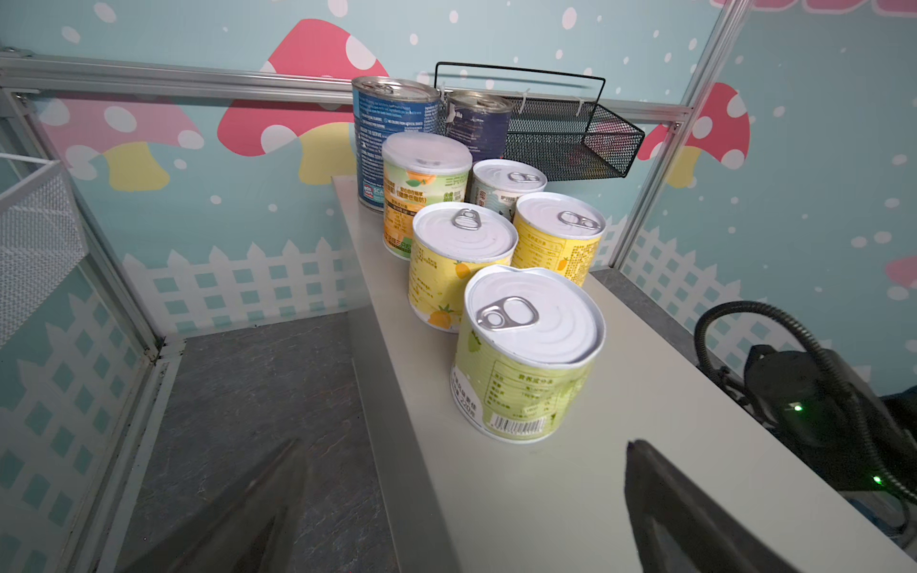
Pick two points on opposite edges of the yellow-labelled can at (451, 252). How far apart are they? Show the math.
True span ≈ 9.2 cm
Edge pixels: (411, 307), (485, 208)
Span in the image = sqrt((485 - 411)^2 + (307 - 208)^2) = 124 px
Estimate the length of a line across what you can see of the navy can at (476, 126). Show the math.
True span ≈ 6.7 cm
Edge pixels: (446, 121), (507, 132)
Span in the image = sqrt((507 - 446)^2 + (132 - 121)^2) = 62 px
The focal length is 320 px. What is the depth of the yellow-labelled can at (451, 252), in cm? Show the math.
Depth = focal length * true span / span in the image = 320 * 9.2 / 124 = 23.7 cm
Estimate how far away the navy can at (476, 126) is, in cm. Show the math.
Depth = focal length * true span / span in the image = 320 * 6.7 / 62 = 34.6 cm
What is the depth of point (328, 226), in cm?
64.0
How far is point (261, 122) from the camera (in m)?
0.508
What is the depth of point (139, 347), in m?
0.592
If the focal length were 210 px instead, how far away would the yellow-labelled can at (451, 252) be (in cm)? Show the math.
Depth = focal length * true span / span in the image = 210 * 9.2 / 124 = 15.6 cm
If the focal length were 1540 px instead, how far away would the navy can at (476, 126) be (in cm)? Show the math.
Depth = focal length * true span / span in the image = 1540 * 6.7 / 62 = 166.4 cm
